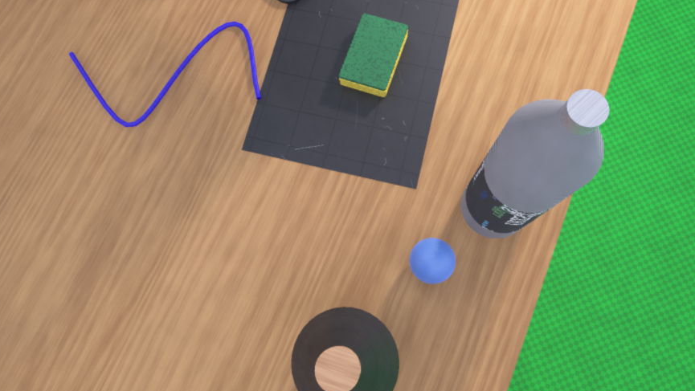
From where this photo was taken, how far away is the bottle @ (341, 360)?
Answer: About 0.337 meters.
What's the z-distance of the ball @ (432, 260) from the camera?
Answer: Roughly 0.602 meters from the viewpoint.
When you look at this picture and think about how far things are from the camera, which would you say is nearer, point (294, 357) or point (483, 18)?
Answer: Point (294, 357).
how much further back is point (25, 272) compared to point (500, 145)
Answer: 0.231 meters behind.
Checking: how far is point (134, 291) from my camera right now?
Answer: Close to 0.671 meters.
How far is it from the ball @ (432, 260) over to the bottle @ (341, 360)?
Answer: Just about 0.287 meters.
